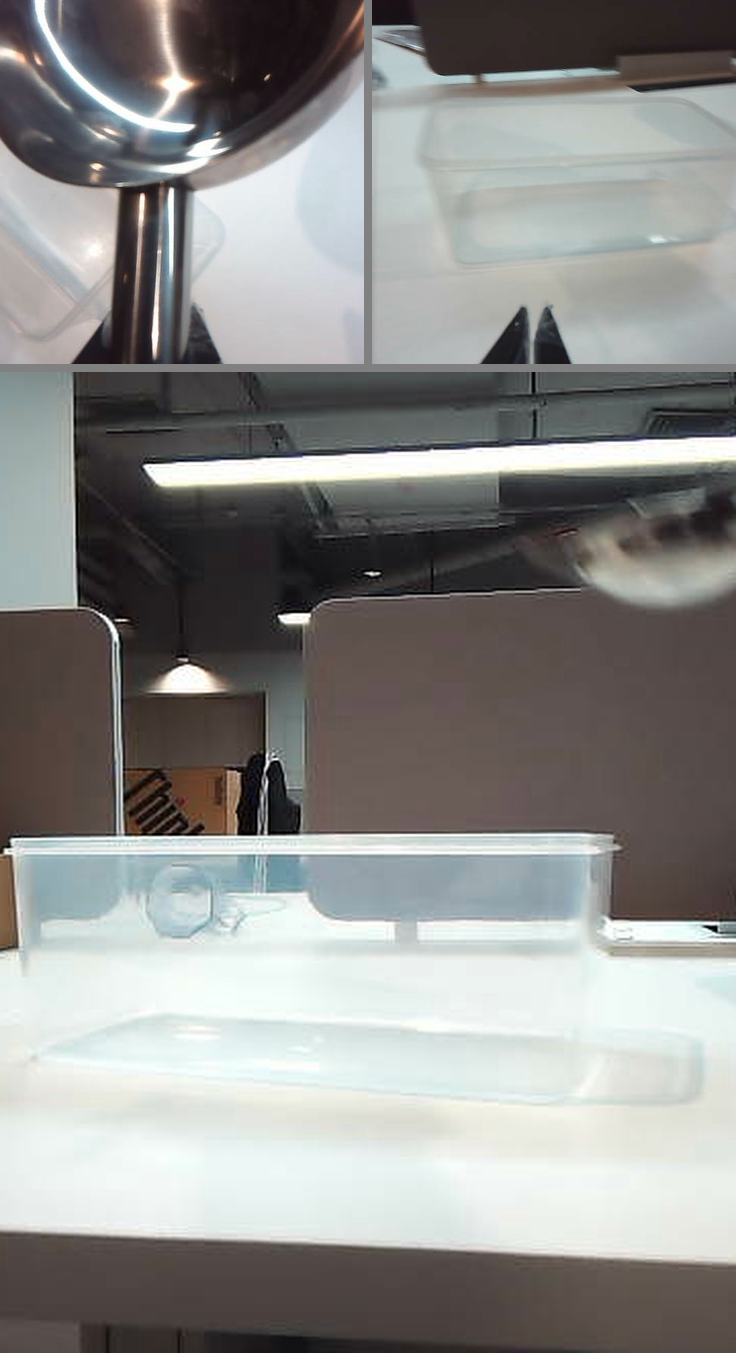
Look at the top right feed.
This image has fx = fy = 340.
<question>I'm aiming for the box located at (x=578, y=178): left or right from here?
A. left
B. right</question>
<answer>B</answer>
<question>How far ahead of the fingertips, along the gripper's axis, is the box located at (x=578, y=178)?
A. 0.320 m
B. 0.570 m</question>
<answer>A</answer>
